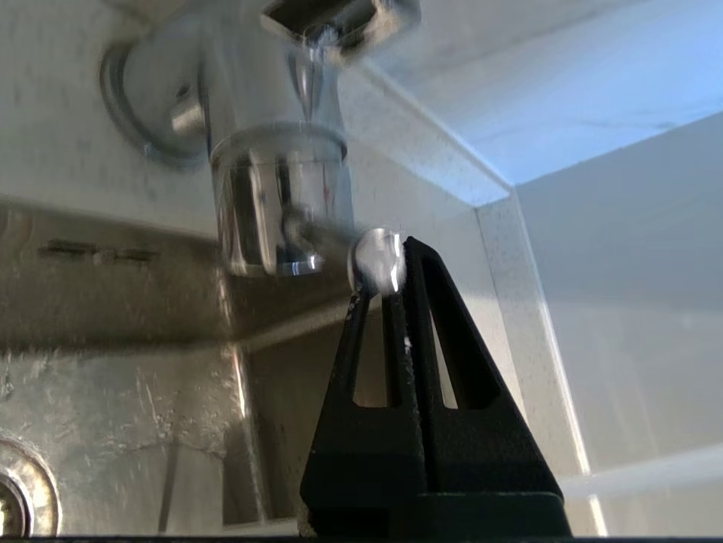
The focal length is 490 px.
which of point [488, 39] and point [461, 180] does the camera see from farther away
=> Point [461, 180]
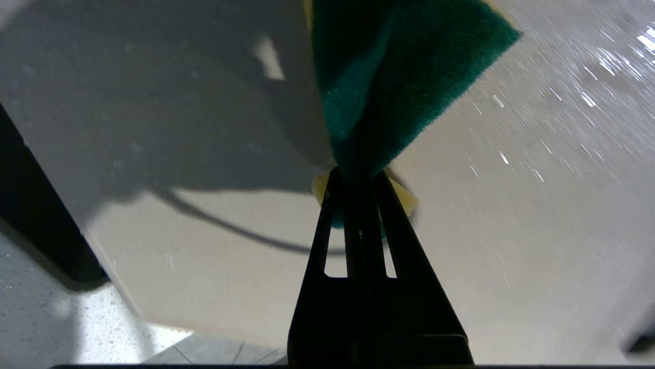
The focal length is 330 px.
which of point [88, 325] and point [23, 251] does the camera see from farther away
=> Point [88, 325]
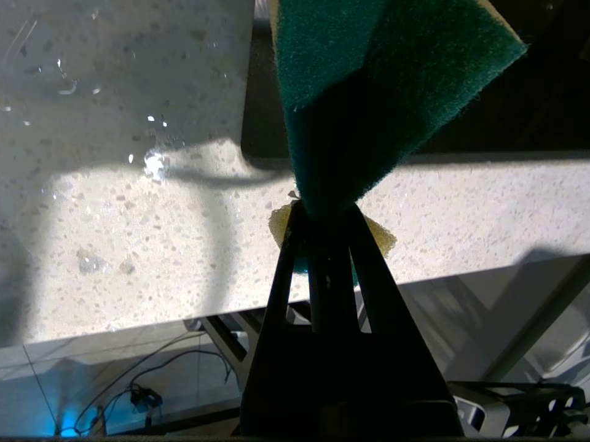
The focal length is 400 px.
which of point [475, 191] and point [27, 131] does the camera see from farther away
=> Point [475, 191]
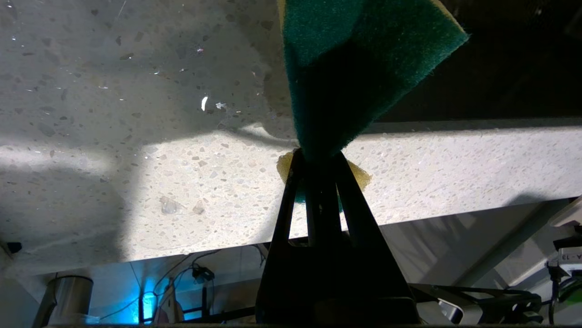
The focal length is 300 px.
which of point [497, 185] and point [133, 169] does the camera see from farther away
=> Point [497, 185]
